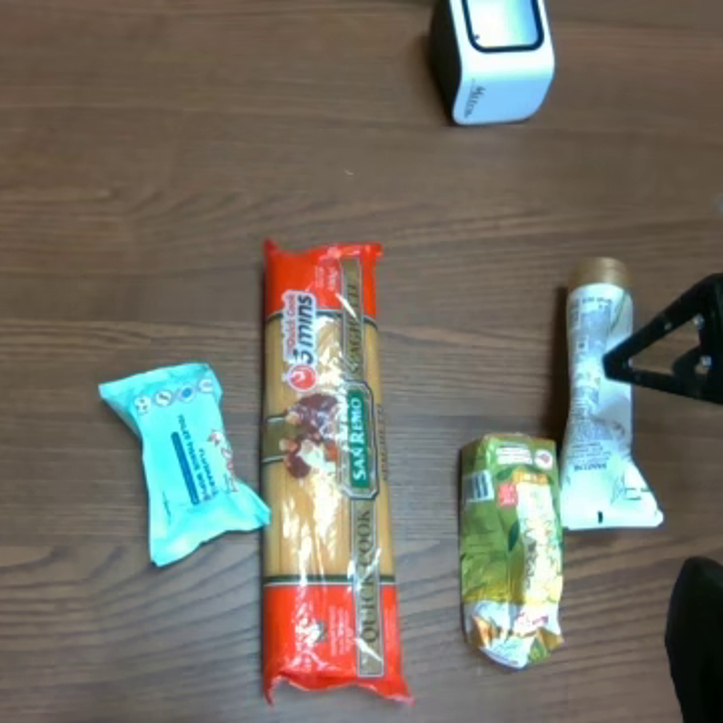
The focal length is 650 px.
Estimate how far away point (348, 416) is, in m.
0.44
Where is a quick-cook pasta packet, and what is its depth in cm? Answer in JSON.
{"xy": [332, 615], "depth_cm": 38.6}
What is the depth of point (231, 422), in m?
0.46
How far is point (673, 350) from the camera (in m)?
0.53
